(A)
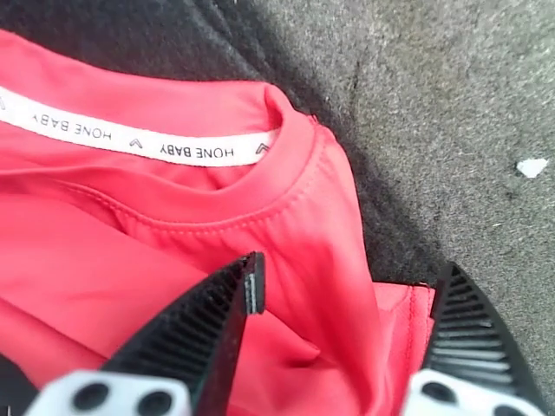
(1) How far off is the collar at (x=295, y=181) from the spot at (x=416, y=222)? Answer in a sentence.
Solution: That's roughly 0.060 meters.
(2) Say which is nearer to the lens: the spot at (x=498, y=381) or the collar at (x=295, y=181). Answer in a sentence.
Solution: The spot at (x=498, y=381) is closer to the camera.
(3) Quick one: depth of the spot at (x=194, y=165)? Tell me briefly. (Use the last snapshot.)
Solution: Looks like 0.141 meters.
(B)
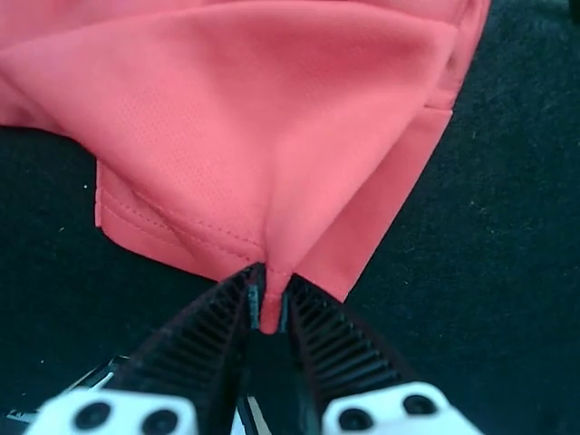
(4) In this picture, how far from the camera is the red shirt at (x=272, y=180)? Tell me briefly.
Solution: 0.149 meters or so.
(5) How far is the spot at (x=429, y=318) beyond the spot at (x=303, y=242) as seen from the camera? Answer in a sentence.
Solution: Depth difference is 0.051 meters.
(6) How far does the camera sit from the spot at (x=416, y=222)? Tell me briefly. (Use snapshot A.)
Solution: 0.160 meters.
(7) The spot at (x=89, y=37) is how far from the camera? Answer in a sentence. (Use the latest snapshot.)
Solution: Its depth is about 0.137 meters.
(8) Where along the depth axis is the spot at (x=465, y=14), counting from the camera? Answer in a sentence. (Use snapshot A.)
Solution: Its depth is about 0.132 meters.
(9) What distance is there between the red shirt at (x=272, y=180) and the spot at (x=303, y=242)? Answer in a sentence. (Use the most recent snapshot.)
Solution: My estimate is 0.026 meters.
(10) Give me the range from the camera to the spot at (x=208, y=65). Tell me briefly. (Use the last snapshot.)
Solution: 0.141 meters or so.
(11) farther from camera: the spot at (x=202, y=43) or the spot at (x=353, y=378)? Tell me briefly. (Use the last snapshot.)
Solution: the spot at (x=202, y=43)
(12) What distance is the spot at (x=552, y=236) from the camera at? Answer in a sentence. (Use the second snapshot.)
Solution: It's 0.177 meters away.
